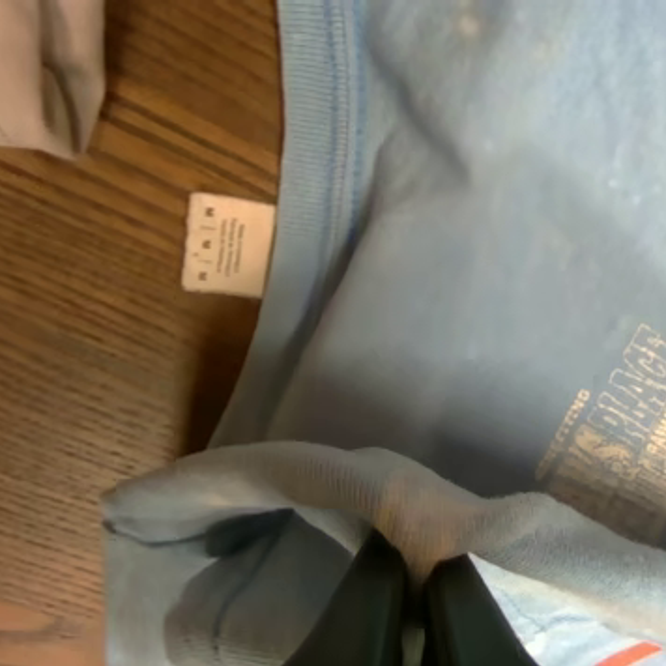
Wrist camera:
Question: How much is the width of the white label at pixel 223,244?
Answer: 2.2 centimetres.

Question: From the camera, how far is the white label at pixel 223,244?
Answer: 16.8 centimetres.

